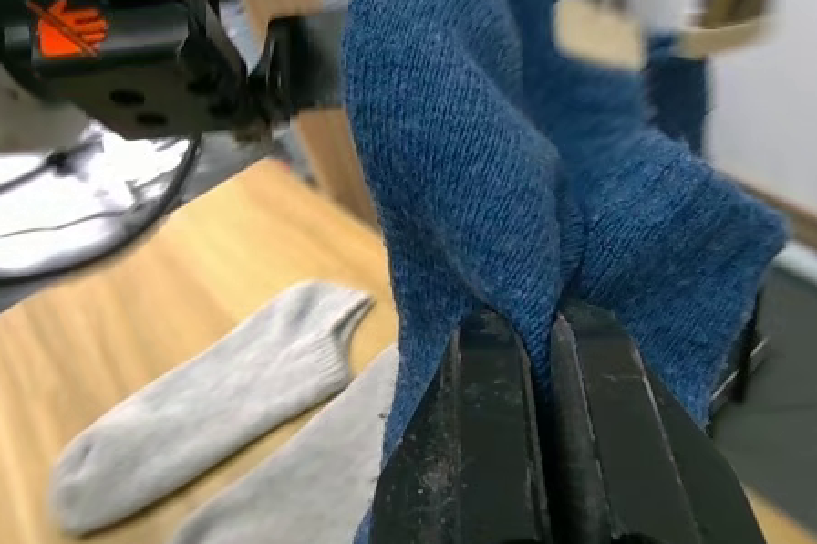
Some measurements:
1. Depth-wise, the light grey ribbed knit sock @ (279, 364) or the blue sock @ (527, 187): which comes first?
blue sock
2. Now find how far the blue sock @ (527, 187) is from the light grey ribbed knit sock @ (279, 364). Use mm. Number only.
328
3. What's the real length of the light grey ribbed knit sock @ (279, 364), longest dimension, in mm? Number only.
197
